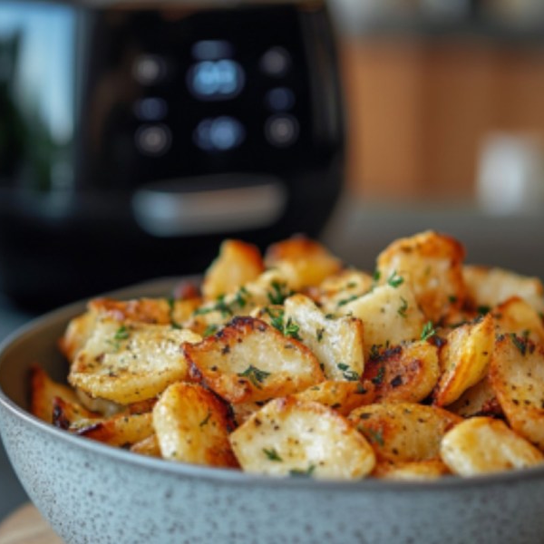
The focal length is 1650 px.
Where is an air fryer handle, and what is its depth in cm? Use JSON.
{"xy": [209, 205], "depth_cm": 94.8}
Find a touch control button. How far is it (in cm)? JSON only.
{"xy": [218, 134], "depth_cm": 94.5}
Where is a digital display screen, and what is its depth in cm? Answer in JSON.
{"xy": [216, 80], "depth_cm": 94.4}
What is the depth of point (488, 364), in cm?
65.0
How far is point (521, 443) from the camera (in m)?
0.618
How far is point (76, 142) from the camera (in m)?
0.930
